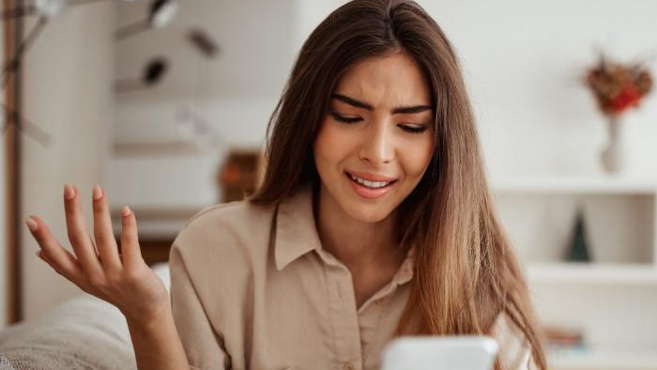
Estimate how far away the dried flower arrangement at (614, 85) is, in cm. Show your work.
Opposite edges: (583, 82), (654, 82)
Actual size ≈ 33.7 cm
Apparent size = 654 − 583 = 71 px
Focal length ≈ 670 px
Distance = focal length × actual size / apparent size = 670 × 33.7 / 71 = 318.0 cm
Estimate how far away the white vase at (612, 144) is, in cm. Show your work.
Opposite edges: (612, 114), (612, 174)
Actual size ≈ 29.0 cm
Apparent size = 174 − 114 = 60 px
Distance = focal length × actual size / apparent size = 670 × 29.0 / 60 = 323.8 cm
